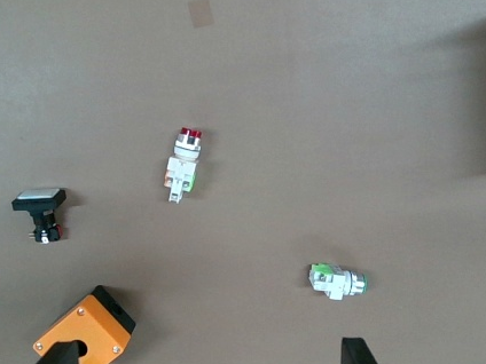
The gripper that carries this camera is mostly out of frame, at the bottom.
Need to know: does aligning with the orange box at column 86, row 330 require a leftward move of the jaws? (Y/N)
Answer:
Y.
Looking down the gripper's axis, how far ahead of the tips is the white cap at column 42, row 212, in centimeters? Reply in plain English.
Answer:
Ignoring sideways offset, the white cap at column 42, row 212 is ahead of the fingertips along the approach axis by 34 centimeters.
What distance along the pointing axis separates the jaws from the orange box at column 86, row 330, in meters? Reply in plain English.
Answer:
Along where the gripper points, the separation between its tips and the orange box at column 86, row 330 is 0.31 meters.
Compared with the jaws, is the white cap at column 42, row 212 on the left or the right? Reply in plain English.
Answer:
To bring the tool in line with the white cap at column 42, row 212, nudge it left.
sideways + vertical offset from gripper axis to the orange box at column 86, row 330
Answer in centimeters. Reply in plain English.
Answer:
To center the orange box at column 86, row 330 on the tool axis, the gripper moves 16 centimeters to the left and 13 centimeters down.
